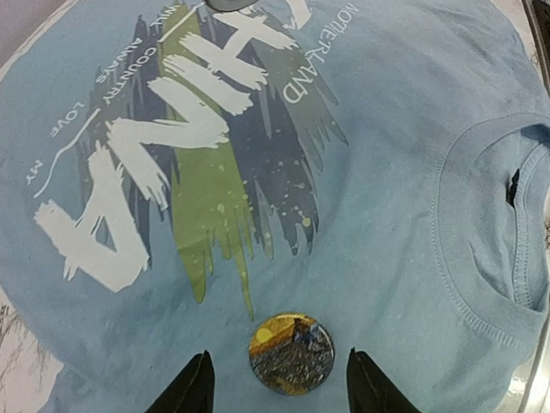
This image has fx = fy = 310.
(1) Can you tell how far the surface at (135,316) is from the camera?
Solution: 160 mm
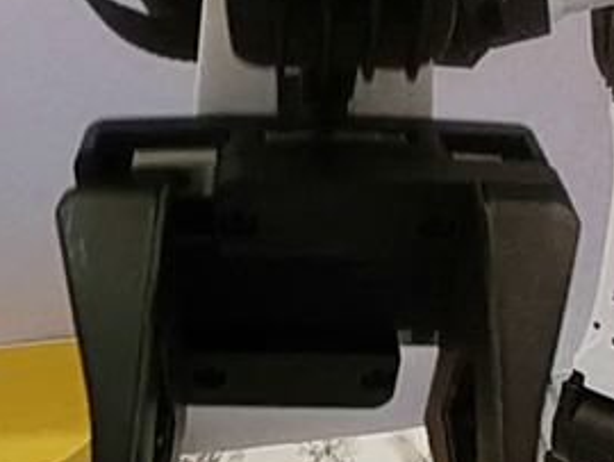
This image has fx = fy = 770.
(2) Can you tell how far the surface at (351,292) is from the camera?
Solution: 165 mm
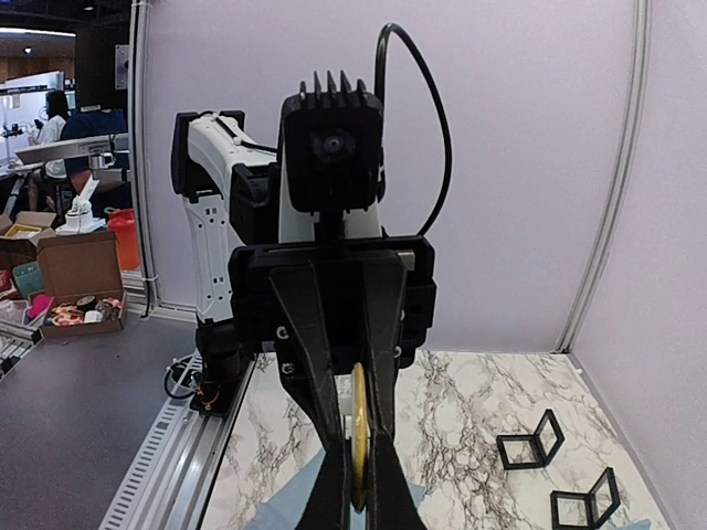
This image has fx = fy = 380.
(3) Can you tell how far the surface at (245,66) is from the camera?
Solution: 637 mm
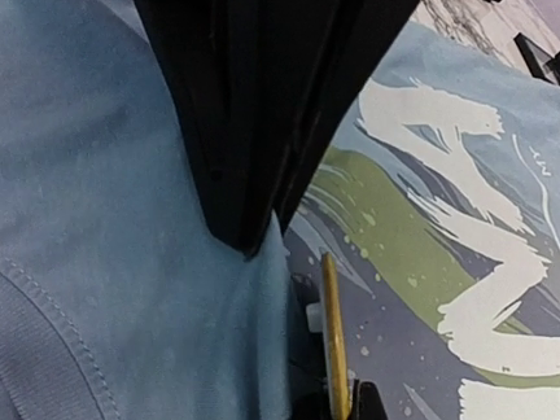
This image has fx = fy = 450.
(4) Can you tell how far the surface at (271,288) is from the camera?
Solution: 121 mm
